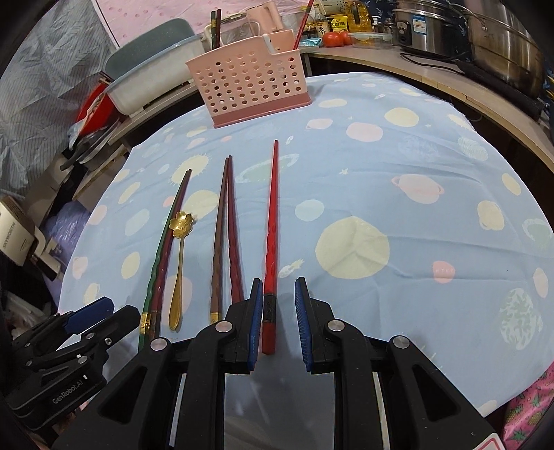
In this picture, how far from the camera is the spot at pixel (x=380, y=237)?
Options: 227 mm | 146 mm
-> 146 mm
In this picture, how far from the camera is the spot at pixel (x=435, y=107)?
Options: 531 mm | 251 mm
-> 251 mm
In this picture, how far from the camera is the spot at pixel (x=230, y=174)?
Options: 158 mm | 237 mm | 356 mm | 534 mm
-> 237 mm
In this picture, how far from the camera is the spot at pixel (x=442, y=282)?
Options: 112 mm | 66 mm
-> 112 mm
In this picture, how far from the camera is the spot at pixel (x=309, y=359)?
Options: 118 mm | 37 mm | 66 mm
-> 66 mm
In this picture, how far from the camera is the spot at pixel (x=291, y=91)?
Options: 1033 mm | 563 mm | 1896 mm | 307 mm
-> 307 mm
